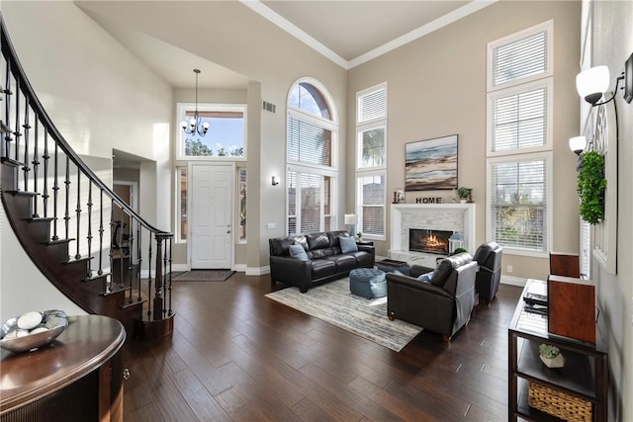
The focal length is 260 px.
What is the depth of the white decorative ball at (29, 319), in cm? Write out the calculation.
Edges: (16, 323), (42, 318)
True size ≈ 12.9 cm
Size in the image = √((42 - 16)² + (323 - 318)²) = 26 px
Depth = focal length · true size / size in the image = 260 · 12.9 / 26 = 129.0 cm
